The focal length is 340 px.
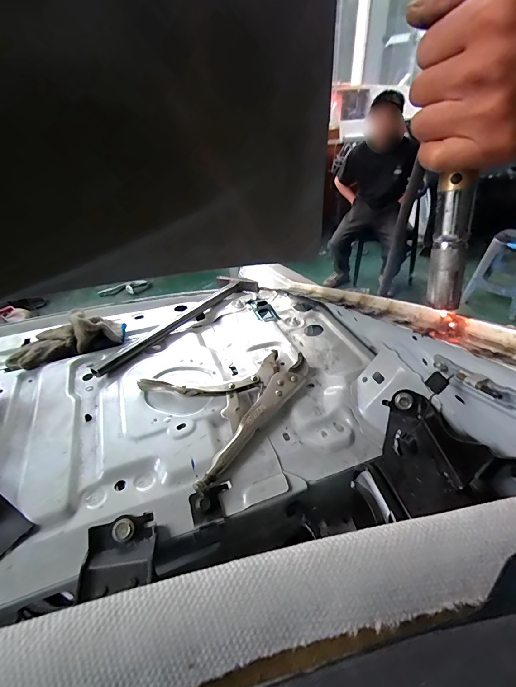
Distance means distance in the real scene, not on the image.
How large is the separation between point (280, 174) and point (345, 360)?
261 millimetres

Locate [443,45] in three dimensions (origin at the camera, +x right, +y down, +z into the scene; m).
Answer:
(0.111, -0.179, 0.207)

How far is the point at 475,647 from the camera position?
68 mm

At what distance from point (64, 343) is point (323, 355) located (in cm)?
39.1

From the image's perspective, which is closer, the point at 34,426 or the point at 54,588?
the point at 54,588

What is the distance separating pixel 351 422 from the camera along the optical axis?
40.2 centimetres

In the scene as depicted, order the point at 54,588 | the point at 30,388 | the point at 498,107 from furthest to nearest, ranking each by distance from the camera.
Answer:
the point at 30,388
the point at 54,588
the point at 498,107

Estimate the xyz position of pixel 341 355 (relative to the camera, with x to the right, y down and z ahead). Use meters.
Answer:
(0.118, 0.017, 0.486)

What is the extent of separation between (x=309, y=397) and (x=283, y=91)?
0.355 meters

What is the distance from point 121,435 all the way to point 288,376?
213 millimetres

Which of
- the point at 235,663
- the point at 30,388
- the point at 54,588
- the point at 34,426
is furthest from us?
the point at 30,388

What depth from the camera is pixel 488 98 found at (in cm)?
19.2

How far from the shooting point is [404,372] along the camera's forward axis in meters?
0.394

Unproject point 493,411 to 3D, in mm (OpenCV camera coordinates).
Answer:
(189, 54, 276)

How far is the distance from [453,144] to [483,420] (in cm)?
22.0

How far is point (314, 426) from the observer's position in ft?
1.325

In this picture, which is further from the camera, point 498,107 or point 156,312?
point 156,312

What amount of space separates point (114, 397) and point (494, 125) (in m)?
0.451

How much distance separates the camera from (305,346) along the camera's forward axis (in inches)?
20.00

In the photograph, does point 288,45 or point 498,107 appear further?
point 288,45

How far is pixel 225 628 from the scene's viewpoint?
0.257 ft

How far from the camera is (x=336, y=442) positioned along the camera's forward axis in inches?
15.34

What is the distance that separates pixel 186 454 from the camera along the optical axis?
373 millimetres
